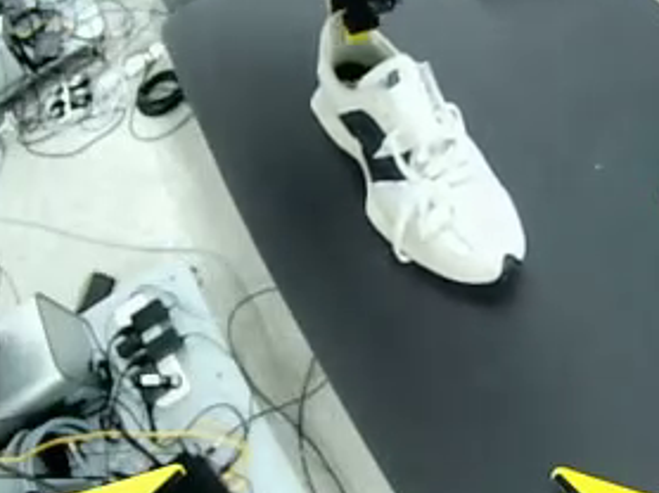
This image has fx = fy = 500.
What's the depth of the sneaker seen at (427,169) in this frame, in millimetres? 416 millimetres.
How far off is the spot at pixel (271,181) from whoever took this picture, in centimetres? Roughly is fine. 51 centimetres.
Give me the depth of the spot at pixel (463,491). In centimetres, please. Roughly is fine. 37 centimetres.
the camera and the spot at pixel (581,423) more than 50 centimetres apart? Nope.
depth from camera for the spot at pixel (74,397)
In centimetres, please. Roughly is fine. 99 centimetres.
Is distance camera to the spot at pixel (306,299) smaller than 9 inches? Nope.
